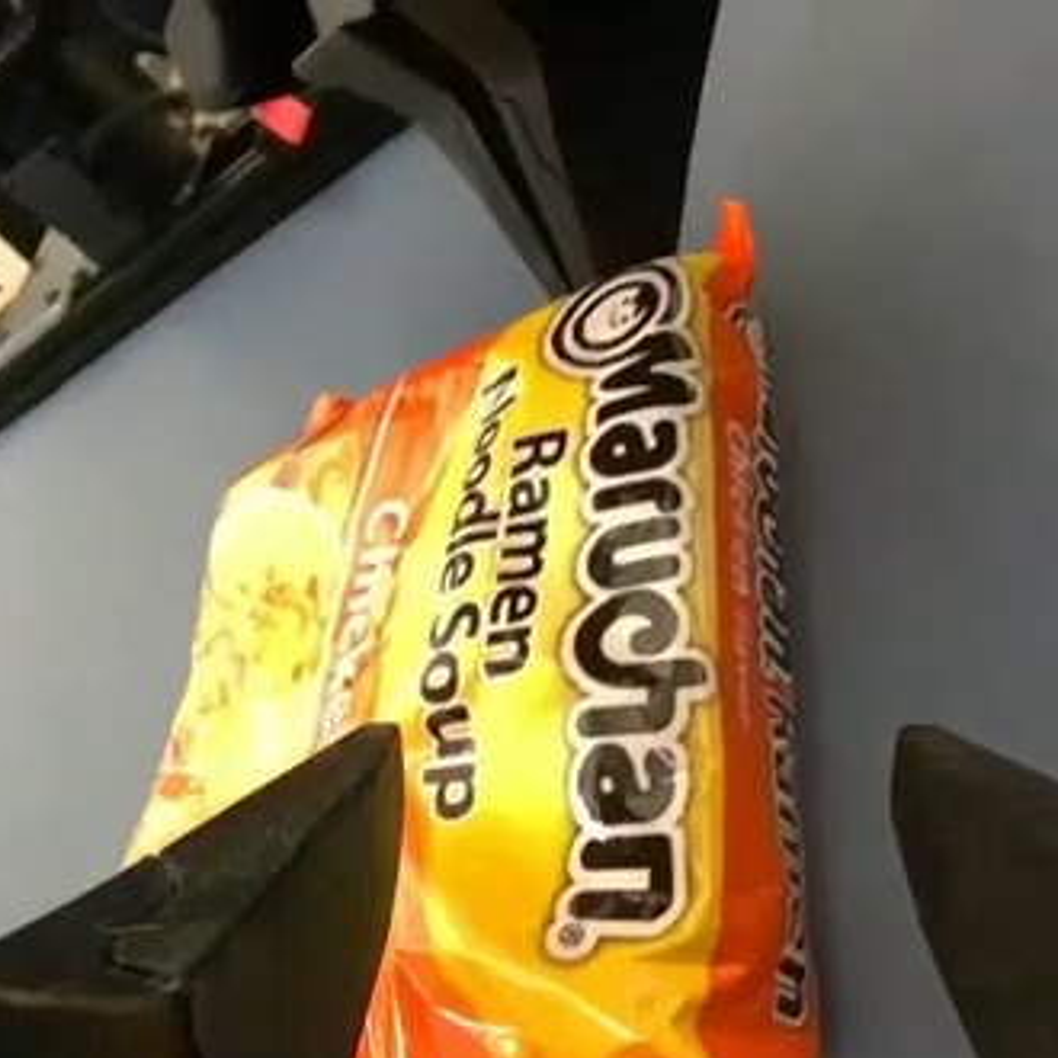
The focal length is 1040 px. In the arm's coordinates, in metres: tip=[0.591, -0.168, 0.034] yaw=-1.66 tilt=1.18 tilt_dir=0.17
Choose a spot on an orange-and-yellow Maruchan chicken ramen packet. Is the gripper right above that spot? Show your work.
Orange-and-yellow Maruchan chicken ramen packet: pixel (565, 639)
Spot straight below the gripper: (668, 782)
Gap right in the image ≈ -0.009 m
Gap up in the image ≈ 0.019 m
Image right, in the arm's axes = (cos(yaw), sin(yaw)) = (cos(-1.66), sin(-1.66)) = (-0.089, -0.996)
Image up, in the arm's axes = (-sin(yaw), cos(yaw)) = (0.996, -0.089)
Move = gap right × image right + gap up × image up = -0.009 × (-0.089, -0.996) + 0.019 × (0.996, -0.089) = (0.020, 0.007) m
Target = tip + move = (0.591, -0.168) + (0.020, 0.007) = (0.611, -0.161) m
Distance to move = √(0.020² + 0.007²) = 0.021 m
Lined up (within 0.02 m)? 0.021 ≥ 0.02, so no
